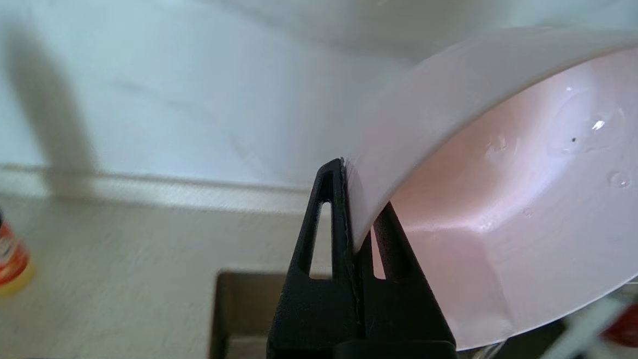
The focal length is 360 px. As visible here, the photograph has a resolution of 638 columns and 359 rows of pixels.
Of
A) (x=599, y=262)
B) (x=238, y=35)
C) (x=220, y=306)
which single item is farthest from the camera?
(x=220, y=306)

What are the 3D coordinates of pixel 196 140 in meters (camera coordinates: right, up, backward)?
(-0.151, 0.048, -0.432)

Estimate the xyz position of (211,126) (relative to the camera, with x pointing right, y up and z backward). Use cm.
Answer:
(-12.8, 6.3, -42.1)

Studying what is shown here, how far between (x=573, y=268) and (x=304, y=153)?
34.7 centimetres

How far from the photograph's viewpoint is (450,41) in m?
0.380

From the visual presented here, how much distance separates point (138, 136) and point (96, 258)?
6.21 inches

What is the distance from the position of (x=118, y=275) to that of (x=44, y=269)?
0.080 m

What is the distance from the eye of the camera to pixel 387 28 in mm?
363

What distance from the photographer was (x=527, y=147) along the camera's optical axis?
15.5 centimetres

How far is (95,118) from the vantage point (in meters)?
0.396

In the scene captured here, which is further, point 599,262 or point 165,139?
point 165,139

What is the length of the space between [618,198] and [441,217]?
66 millimetres

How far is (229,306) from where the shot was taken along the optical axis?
0.453 m

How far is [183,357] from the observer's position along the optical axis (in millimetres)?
366

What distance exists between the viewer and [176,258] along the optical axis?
447 millimetres

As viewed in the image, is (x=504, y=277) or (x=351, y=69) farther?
(x=351, y=69)

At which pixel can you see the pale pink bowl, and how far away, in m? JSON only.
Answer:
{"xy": [509, 205], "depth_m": 0.167}

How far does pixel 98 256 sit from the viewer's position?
0.423 m
